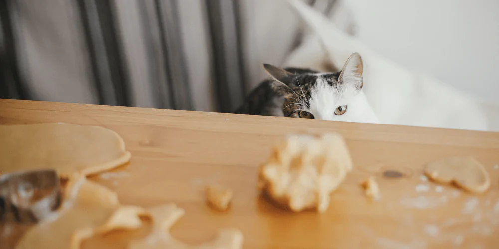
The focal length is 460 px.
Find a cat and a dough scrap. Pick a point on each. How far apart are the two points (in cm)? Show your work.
Cat: pixel (312, 94), depth ≈ 63.6 cm
Dough scrap: pixel (306, 171), depth ≈ 41.4 cm
Offset in the image plane ≈ 9.1 cm
Depth offset = 63.6 - 41.4 = 22.2 cm
Total distance = sqrt(offset in the image plane^2 + depth offset^2) = sqrt(9.1^2 + 22.2^2) = 24.0 cm
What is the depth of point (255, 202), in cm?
43.1
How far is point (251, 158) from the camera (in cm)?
48.0
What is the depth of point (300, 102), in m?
0.645
